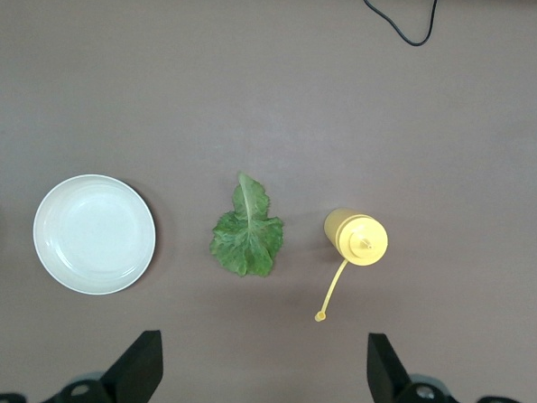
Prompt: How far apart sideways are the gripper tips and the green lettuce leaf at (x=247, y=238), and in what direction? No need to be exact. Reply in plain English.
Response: Estimate: 57 mm to the left.

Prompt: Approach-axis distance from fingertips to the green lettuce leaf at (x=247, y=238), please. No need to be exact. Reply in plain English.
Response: 419 mm from the fingertips.

